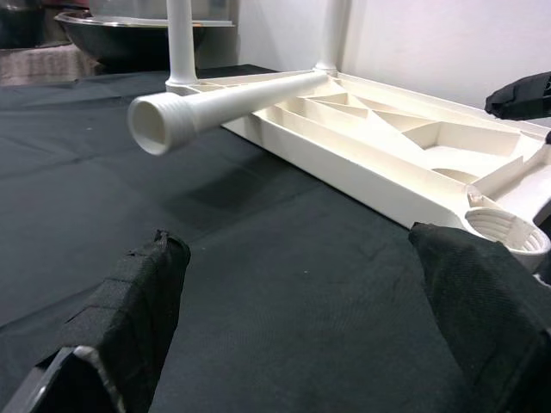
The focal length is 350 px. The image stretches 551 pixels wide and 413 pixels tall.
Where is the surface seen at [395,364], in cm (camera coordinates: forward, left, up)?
(17.9, -5.8, -8.1)

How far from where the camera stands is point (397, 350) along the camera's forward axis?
0.611 ft

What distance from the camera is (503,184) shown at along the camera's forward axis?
1.142 feet

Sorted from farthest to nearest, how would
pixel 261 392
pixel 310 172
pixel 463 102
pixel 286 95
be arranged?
pixel 463 102 → pixel 286 95 → pixel 310 172 → pixel 261 392

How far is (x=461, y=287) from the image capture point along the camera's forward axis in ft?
0.259

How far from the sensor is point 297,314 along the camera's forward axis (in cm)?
20.3

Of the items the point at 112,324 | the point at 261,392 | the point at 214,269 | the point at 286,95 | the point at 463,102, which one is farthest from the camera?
the point at 463,102

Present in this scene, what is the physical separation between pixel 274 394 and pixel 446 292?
10.9 cm

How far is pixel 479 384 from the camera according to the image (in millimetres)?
73

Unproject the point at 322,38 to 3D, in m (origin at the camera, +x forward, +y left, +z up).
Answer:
(0.728, -0.083, 0.349)

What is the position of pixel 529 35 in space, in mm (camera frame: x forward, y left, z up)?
(532, -371, 258)

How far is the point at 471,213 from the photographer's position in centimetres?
26.4

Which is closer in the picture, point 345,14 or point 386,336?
point 386,336

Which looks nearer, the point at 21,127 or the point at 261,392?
the point at 261,392

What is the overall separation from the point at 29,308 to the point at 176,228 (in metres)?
0.104

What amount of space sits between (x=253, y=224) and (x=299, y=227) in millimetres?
36

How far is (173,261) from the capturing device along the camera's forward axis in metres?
0.089

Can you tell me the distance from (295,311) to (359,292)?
45 mm

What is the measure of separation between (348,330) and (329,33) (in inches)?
26.47

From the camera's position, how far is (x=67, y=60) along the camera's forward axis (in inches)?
38.14

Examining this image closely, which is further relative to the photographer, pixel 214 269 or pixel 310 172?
pixel 310 172

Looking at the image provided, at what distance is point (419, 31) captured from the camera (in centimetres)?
63.3

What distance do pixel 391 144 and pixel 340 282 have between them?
23.8 centimetres
